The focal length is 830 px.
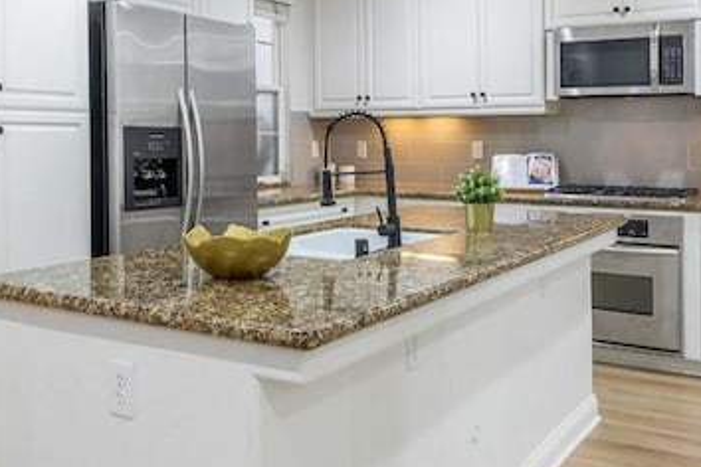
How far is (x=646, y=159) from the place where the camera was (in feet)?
15.7

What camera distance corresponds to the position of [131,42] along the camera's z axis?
3371 millimetres

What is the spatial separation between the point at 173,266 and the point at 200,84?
1714 mm

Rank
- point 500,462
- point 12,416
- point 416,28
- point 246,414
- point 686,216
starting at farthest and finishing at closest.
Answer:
point 416,28 → point 686,216 → point 500,462 → point 12,416 → point 246,414

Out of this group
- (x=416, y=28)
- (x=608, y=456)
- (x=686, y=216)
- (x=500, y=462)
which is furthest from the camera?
(x=416, y=28)

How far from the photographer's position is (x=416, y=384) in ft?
7.04

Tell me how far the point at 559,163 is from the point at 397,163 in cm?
114

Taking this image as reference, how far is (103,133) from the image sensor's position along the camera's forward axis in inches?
134

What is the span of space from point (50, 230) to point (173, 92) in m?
0.80

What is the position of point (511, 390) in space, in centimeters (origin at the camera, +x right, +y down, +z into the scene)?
(53, 51, 274)

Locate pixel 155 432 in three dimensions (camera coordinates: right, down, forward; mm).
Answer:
(-397, 404, 1728)

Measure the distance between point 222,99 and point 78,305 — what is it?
88.0 inches

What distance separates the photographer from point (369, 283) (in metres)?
1.89

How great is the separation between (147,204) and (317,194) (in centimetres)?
168

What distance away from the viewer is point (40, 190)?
3.13 m

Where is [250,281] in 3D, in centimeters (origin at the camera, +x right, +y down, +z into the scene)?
(-23, 11, 195)

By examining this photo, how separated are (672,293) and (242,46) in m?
2.49

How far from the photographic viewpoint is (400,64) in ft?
17.3

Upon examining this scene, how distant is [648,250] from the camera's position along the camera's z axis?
4247mm

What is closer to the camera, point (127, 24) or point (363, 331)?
point (363, 331)

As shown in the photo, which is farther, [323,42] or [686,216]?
[323,42]

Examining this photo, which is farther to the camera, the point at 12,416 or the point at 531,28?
the point at 531,28

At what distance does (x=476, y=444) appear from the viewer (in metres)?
2.48
